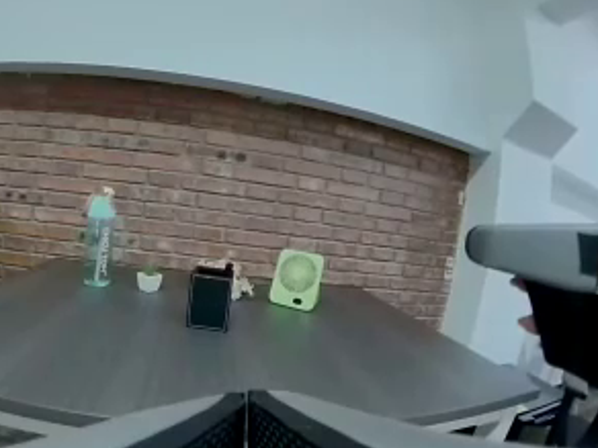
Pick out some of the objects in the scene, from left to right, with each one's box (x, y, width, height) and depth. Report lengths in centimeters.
clear teal water bottle: [84, 186, 33, 100], 78.9 cm
black box: [186, 264, 47, 67], 63.7 cm
green square fan: [268, 250, 58, 61], 89.3 cm

